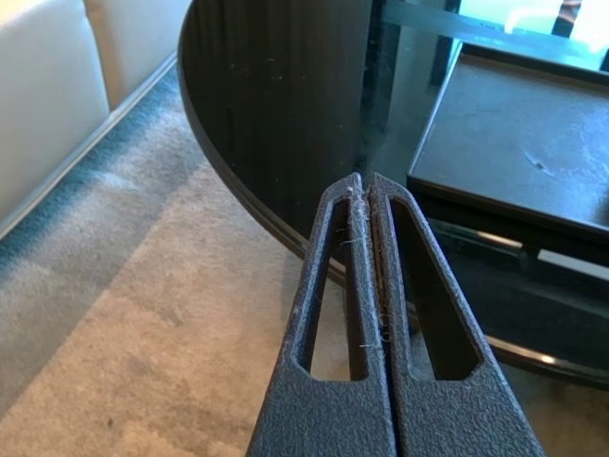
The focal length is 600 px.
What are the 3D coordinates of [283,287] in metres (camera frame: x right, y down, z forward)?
(-0.036, 0.098, 0.998)

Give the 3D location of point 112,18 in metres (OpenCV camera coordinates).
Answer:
(-0.319, -0.345, 1.000)

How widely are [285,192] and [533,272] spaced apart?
217 mm

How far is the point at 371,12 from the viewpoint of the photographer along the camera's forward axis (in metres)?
0.755

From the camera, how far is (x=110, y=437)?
82.7cm

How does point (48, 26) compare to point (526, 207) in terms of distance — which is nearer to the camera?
point (526, 207)

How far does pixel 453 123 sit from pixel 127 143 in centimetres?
83.1

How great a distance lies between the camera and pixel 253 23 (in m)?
0.728

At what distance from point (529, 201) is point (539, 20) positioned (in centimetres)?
34.9

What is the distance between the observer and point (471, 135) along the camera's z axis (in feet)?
1.913

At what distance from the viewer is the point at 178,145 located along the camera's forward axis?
1242 millimetres

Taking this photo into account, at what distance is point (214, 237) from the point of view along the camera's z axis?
3.521 ft

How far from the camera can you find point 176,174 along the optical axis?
3.887ft

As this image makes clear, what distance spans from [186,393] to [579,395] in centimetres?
57.4

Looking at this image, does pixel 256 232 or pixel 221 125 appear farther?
pixel 256 232

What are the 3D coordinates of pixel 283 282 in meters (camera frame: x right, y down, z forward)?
(-0.036, 0.091, 1.004)

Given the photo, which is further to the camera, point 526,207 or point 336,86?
point 336,86

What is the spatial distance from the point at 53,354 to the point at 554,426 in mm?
740

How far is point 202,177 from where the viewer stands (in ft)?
3.869

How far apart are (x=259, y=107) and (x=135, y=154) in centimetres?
67.4

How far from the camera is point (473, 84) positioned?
0.641m

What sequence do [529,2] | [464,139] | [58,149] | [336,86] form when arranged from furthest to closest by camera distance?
[58,149], [529,2], [336,86], [464,139]

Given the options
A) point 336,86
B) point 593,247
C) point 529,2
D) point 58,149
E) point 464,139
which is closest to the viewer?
point 593,247
